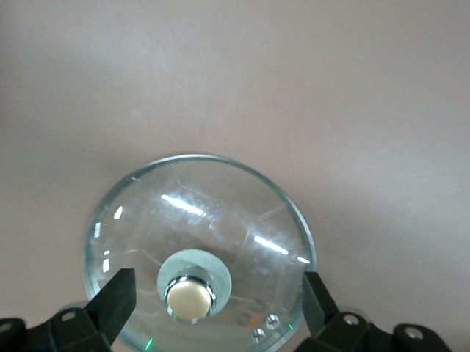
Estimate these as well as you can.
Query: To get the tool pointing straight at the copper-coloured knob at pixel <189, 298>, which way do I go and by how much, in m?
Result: Roughly 0.030 metres to the left and 0.047 metres down.
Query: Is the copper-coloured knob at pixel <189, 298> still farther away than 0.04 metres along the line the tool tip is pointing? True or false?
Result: True.
